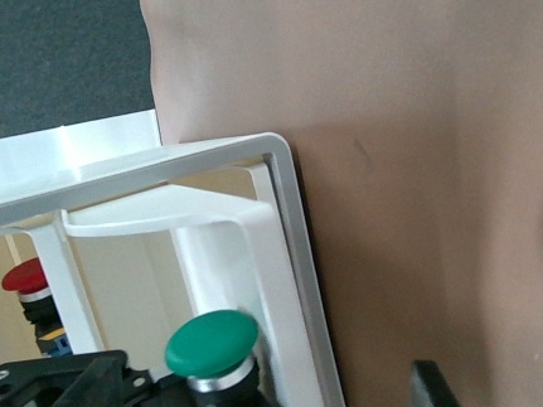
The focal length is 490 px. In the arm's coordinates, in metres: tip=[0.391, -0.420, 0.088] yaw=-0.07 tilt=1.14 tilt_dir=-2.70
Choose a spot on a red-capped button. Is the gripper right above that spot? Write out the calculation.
Red-capped button: at (24, 276)
Spot straight below the gripper: (293, 374)
Gap right in the image: about -0.184 m
Gap up in the image: about -0.054 m (measured in the arm's xy plane; from this camera angle, the point appears above the landing spot)
Image right, in the arm's axes = (cos(yaw), sin(yaw)) = (cos(-0.07), sin(-0.07)) = (0.998, -0.070)
Image up, in the arm's axes = (-sin(yaw), cos(yaw)) = (0.070, 0.998)
Move = gap right * image right + gap up * image up = -0.184 * (0.998, -0.070) + (-0.054) * (0.070, 0.998) = (-0.187, -0.041) m
Target = tip + move = (0.391, -0.420) + (-0.187, -0.041) = (0.204, -0.461) m
Length of the move = sqrt((-0.187)^2 + (-0.041)^2) = 0.191 m
Lined up (within 0.02 m)? 0.191 >= 0.02, so no
